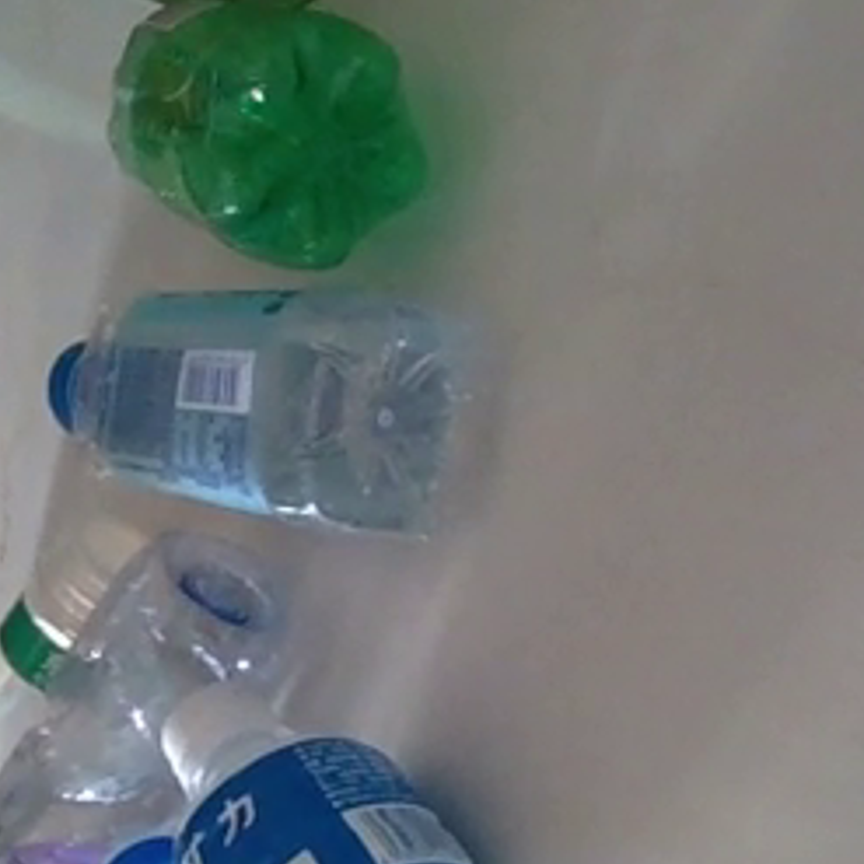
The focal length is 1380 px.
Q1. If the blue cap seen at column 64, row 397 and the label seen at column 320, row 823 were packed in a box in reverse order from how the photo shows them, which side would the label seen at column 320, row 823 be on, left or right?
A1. Left.

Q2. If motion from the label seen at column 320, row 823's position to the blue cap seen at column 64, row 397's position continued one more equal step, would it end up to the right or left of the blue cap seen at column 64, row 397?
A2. Left.

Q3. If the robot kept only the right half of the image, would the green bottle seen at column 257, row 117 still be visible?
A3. No.

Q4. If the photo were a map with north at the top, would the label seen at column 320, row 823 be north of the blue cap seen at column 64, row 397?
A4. No.

